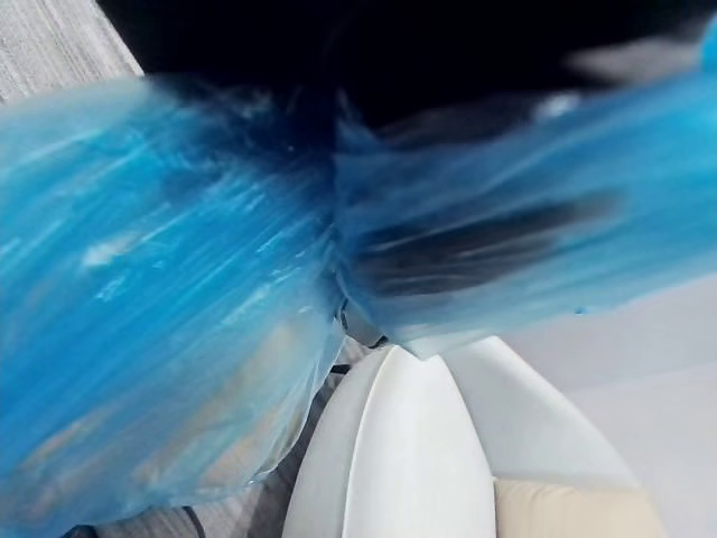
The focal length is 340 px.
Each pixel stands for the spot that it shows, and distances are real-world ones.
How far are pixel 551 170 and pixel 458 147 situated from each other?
1.45 inches

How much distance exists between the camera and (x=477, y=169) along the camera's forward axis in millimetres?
99

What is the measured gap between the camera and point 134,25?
0.229 ft

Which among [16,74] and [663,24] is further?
[16,74]

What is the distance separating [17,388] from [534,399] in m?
1.01

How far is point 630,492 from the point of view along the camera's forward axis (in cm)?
81.4

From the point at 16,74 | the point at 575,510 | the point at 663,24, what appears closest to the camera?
the point at 663,24

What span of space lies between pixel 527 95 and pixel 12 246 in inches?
6.76

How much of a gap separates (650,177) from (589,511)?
37.30 inches

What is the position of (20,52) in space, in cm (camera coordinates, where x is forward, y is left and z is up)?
(61.1, 65.0, 42.6)

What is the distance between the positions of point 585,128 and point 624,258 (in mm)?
45

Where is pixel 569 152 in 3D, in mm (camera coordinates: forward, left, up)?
(105, -63, 39)

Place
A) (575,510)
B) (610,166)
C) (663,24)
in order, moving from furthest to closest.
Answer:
(575,510)
(610,166)
(663,24)

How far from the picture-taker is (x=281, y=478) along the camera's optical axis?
796mm

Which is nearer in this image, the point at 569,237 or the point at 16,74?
the point at 569,237

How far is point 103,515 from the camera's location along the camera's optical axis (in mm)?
110

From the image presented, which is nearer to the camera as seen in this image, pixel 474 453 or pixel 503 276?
pixel 503 276

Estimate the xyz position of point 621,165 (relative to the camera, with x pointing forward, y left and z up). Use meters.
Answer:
(0.105, -0.079, 0.036)

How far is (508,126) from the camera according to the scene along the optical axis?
0.09 meters

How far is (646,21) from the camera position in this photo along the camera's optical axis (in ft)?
0.27

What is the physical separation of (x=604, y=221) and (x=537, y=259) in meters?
0.03

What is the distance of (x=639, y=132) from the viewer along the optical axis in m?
0.10

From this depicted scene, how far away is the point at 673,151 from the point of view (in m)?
0.10
